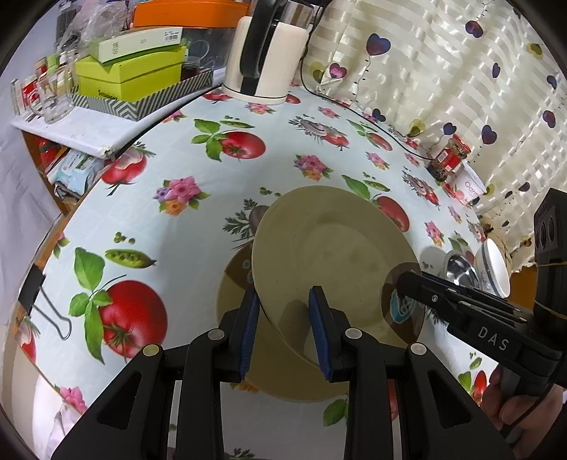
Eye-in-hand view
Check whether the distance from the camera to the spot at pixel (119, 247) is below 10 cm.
No
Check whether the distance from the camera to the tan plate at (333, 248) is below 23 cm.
Yes
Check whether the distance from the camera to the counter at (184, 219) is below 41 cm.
Yes
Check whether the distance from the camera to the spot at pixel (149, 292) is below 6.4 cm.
No
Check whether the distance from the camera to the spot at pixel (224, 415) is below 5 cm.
No
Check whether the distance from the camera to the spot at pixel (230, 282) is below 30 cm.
Yes
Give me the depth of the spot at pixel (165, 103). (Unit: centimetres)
Roughly 29.3 cm from the viewpoint.
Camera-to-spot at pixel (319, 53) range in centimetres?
38.4 cm from the camera.
